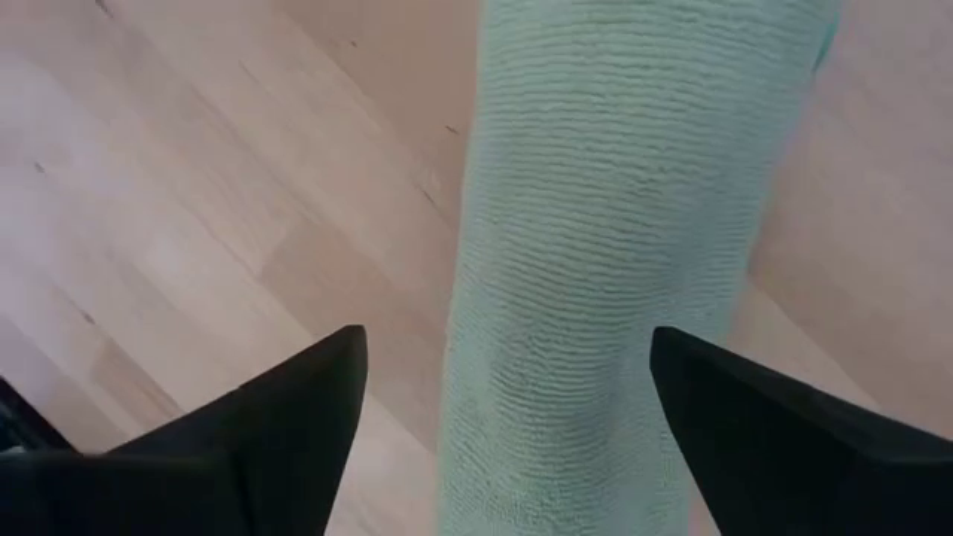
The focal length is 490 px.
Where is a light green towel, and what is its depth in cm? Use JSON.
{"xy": [641, 90], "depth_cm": 11.0}
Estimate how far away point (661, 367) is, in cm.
10.3
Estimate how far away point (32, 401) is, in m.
0.280
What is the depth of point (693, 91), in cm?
10.9
